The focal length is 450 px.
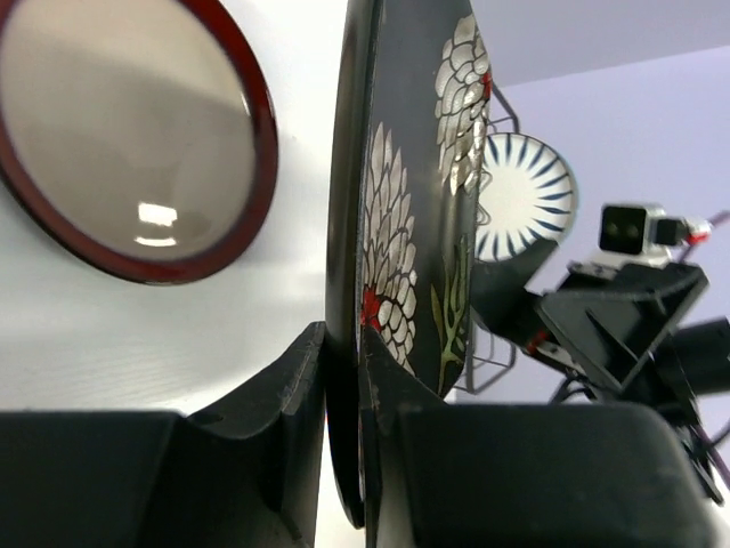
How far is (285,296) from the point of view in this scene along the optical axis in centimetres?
40.6

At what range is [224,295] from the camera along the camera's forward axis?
0.342m

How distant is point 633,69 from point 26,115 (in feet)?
2.810

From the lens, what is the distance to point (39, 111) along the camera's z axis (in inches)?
9.07

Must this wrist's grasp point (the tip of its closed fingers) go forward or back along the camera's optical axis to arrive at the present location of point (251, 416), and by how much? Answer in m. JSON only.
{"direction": "back", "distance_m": 0.077}

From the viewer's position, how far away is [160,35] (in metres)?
0.289

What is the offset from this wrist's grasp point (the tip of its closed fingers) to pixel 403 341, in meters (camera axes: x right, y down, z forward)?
(0.024, 0.010, 0.048)

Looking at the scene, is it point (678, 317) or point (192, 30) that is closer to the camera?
point (678, 317)

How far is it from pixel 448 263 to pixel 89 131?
0.712ft

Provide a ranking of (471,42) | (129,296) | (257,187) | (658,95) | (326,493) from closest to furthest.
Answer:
(471,42), (129,296), (257,187), (326,493), (658,95)

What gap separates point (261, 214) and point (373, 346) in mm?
252

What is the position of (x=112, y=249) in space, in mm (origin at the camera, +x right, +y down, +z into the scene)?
(-144, -18, 256)

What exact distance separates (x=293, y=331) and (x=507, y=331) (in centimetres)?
19.0

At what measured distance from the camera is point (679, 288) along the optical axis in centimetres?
27.6

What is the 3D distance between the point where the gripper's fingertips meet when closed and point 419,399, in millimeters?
68

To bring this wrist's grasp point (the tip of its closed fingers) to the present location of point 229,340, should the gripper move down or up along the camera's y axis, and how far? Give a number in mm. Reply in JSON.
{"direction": "down", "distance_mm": 30}

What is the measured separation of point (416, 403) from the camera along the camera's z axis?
0.267ft

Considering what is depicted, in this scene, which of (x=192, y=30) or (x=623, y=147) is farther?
(x=623, y=147)

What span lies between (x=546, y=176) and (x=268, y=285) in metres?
0.484

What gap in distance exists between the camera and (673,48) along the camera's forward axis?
690mm

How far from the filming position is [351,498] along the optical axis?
115 mm

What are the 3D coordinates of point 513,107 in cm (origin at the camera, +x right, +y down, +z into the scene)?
(29.0, -32.8, 83.9)

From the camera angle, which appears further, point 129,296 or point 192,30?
point 192,30

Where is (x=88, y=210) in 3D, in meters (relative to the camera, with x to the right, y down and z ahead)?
(-0.156, -0.040, 0.253)

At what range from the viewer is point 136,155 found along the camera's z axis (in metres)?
0.277

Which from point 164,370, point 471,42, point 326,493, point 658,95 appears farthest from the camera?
point 658,95

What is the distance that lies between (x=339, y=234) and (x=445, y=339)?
0.157 m
